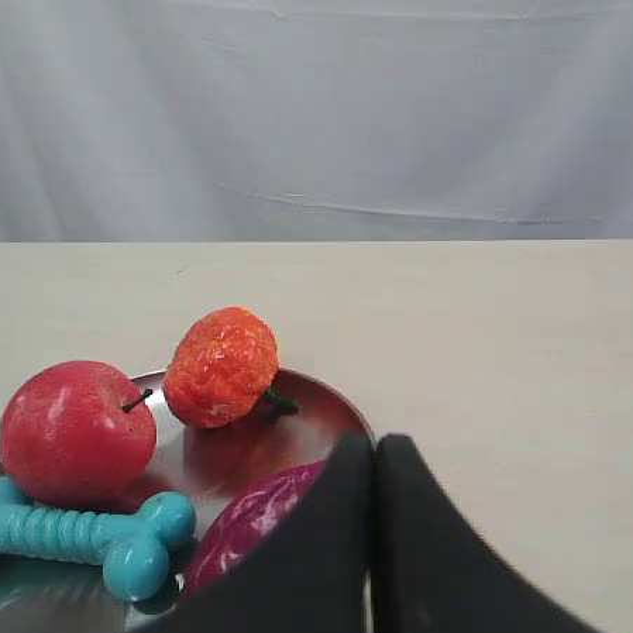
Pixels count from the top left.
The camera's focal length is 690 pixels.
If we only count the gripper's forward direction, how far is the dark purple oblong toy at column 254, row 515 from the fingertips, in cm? 18.5
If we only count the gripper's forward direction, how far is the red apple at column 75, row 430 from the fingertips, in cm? 23.1
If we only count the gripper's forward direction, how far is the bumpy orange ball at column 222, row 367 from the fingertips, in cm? 28.6
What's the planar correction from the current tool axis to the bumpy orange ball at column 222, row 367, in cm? 8.1 left, 10.8 down
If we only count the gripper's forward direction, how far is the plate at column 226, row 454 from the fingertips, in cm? 27.7
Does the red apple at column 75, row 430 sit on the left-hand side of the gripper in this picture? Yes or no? Yes
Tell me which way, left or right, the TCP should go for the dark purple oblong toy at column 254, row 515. left
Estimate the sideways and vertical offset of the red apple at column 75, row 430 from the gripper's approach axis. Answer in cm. 15.1 left, 11.9 down
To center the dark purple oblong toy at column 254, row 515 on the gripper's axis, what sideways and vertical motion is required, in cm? 5.0 left, 14.0 down
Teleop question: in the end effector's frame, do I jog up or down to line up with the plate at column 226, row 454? down
